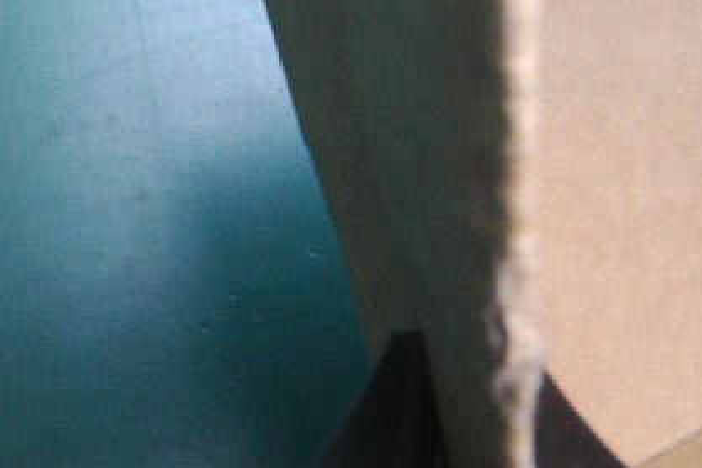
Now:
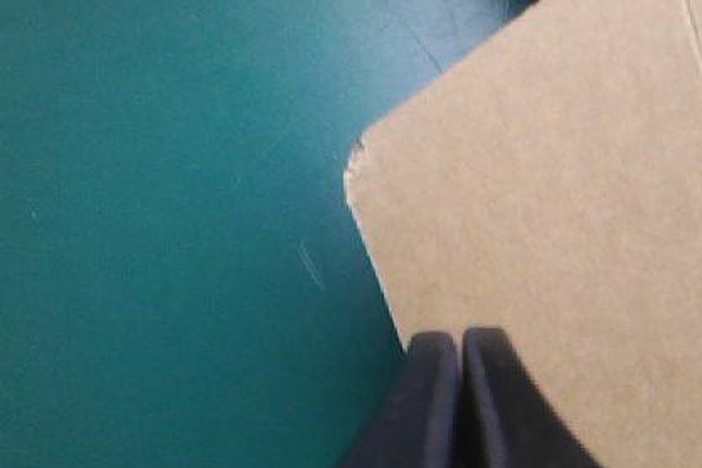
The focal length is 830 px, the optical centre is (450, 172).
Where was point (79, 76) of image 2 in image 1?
out of view
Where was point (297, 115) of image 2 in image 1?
out of view
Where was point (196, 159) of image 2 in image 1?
out of view
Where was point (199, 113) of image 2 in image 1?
out of view
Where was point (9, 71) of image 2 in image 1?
out of view
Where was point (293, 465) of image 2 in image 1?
out of view
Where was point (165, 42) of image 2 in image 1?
out of view
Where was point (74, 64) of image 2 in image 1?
out of view
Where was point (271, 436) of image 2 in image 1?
out of view
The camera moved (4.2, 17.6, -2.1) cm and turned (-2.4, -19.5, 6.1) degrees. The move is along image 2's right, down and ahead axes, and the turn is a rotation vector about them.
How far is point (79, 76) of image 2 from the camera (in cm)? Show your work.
Same point in image 1: out of view, so can't triangulate
Estimated depth ~ 29.6 cm
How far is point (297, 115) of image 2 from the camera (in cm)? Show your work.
Same point in image 1: out of view, so can't triangulate
Estimated depth ~ 29.4 cm
